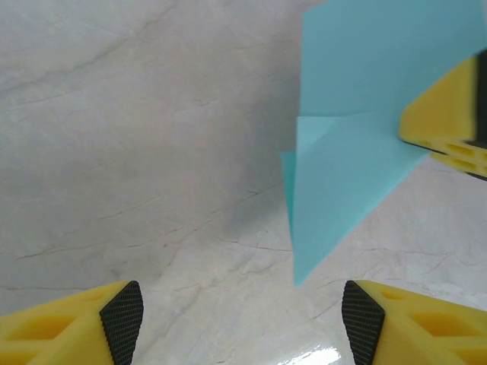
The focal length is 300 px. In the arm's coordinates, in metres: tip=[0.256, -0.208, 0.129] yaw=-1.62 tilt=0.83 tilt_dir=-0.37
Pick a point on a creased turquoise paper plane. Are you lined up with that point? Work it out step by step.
Creased turquoise paper plane: at (374, 53)
Going straight down, the gripper lands at: (183, 289)
Gap right in the picture ~ 0.091 m
Gap up in the picture ~ 0.135 m
Picture right, in the arm's axes = (cos(yaw), sin(yaw)) = (cos(-1.62), sin(-1.62)) = (-0.049, -0.999)
Picture up, in the arm's axes = (-sin(yaw), cos(yaw)) = (0.999, -0.049)
Move = gap right * picture right + gap up * picture up = 0.091 * (-0.049, -0.999) + 0.135 * (0.999, -0.049) = (0.130, -0.098) m
New position = tip + move = (0.256, -0.208) + (0.130, -0.098) = (0.386, -0.306) m
Distance to move = sqrt(0.130**2 + (-0.098)**2) = 0.163 m
Lined up (within 0.02 m)? 0.163 >= 0.02, so no
